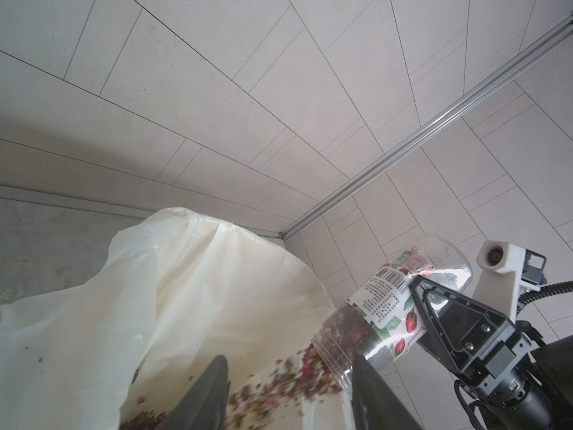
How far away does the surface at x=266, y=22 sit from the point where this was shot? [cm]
It's about 35 cm away.

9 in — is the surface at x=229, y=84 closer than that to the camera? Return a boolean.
false

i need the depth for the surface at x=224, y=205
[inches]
That's 27 in.

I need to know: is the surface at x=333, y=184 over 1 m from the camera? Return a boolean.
false

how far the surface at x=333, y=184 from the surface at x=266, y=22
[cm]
I'd say 52 cm.

